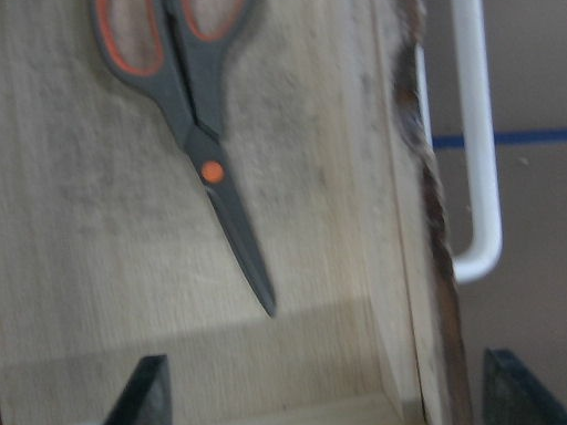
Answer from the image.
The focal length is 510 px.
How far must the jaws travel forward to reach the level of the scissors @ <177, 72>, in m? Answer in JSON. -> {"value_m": 0.089}
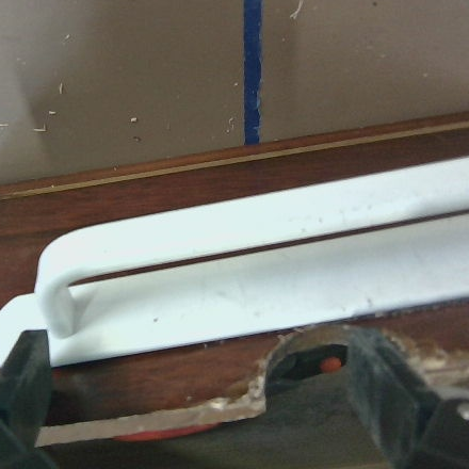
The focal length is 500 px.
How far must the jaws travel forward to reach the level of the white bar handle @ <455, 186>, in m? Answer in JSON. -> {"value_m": 0.021}
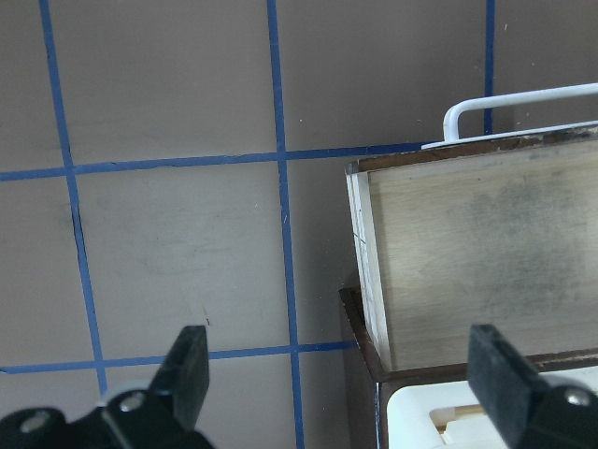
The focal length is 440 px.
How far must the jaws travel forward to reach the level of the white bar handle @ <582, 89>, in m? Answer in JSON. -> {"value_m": 0.222}
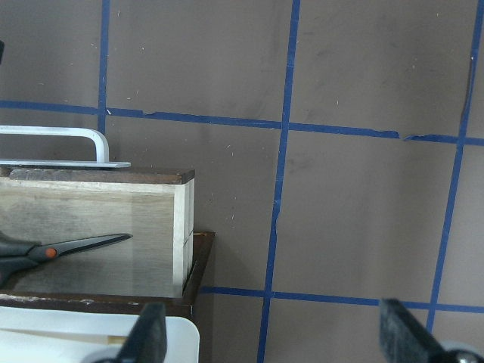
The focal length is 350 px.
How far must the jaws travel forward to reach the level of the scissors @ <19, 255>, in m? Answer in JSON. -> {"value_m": 0.191}
